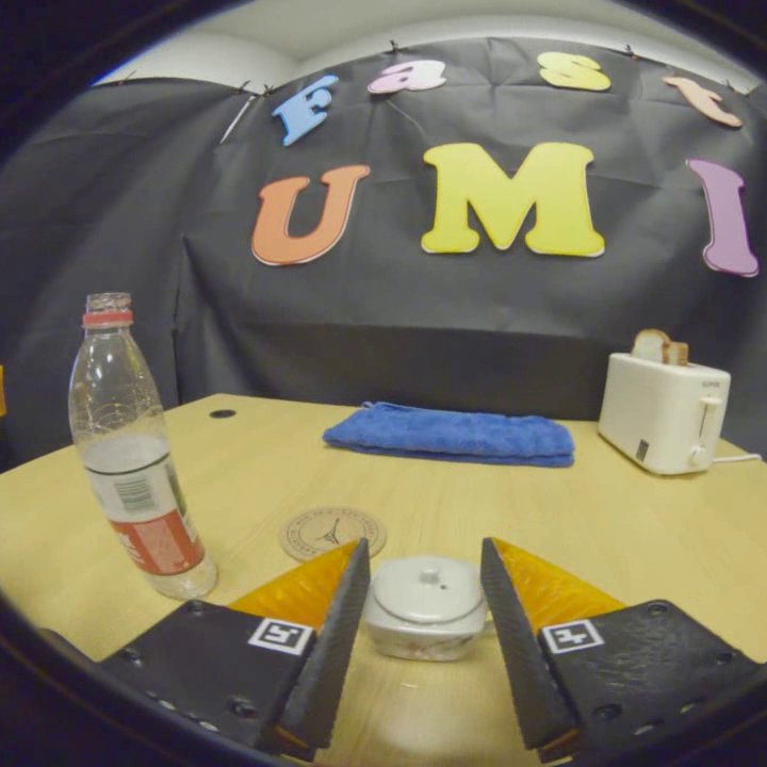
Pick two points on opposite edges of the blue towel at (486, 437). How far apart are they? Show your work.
True size ≈ 34.8 cm
Edge pixels: (338, 424), (572, 445)
Apparent size = √((572 - 338)² + (445 - 424)²) = 235 px
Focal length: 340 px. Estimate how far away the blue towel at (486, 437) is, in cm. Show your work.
Depth = focal length · true size / apparent size = 340 · 34.8 / 235 = 50.3 cm
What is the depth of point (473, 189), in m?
0.601
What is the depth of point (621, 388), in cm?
50.1
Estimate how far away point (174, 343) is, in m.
0.772
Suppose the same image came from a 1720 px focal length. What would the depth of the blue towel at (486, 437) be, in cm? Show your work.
Depth = focal length · true size / apparent size = 1720 · 34.8 / 235 = 254.7 cm
